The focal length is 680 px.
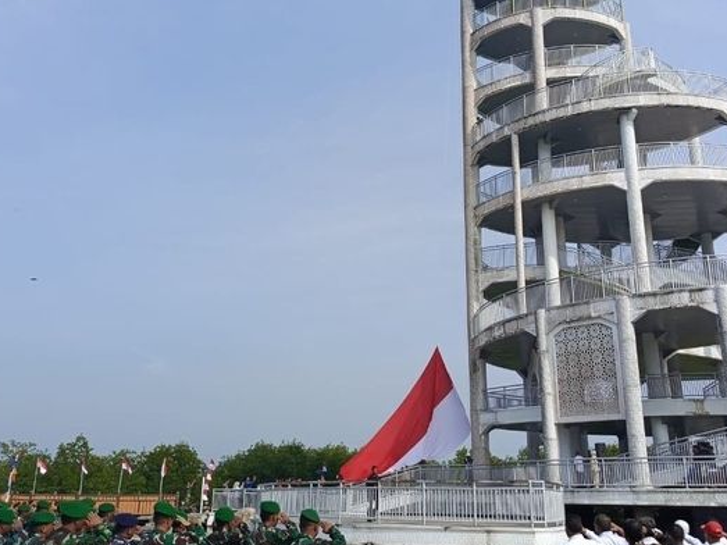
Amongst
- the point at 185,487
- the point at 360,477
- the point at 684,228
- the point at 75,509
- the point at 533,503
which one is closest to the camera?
the point at 75,509

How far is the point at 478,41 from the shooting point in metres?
32.6

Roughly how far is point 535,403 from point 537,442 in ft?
20.4

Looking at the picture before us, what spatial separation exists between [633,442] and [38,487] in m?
47.9

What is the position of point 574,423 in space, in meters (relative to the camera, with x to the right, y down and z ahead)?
(7.39, 5.27, 23.20)

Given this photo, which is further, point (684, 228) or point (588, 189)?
point (684, 228)

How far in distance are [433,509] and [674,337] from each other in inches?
588

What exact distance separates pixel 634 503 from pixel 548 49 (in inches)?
878

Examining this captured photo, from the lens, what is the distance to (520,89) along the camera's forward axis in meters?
31.9

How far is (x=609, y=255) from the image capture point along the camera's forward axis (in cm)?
3082

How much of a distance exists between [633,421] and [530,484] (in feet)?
20.6

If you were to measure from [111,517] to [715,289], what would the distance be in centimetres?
1812

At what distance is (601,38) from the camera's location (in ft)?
110

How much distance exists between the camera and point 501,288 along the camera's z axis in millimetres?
31059

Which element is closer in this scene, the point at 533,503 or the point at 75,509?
the point at 75,509

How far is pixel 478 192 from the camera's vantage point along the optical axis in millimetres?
29292

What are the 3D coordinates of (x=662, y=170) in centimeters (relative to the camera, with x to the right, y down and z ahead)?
(1057, -359, 2377)

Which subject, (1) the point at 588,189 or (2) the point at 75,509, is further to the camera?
(1) the point at 588,189

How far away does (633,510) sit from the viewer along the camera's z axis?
62.0 feet

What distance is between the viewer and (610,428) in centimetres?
2767

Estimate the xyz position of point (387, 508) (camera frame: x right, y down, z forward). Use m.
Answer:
(0.63, 6.27, 17.68)

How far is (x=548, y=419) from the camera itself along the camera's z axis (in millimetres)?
22660

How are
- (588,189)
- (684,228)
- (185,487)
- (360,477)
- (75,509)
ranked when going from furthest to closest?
(185,487) → (684,228) → (588,189) → (360,477) → (75,509)
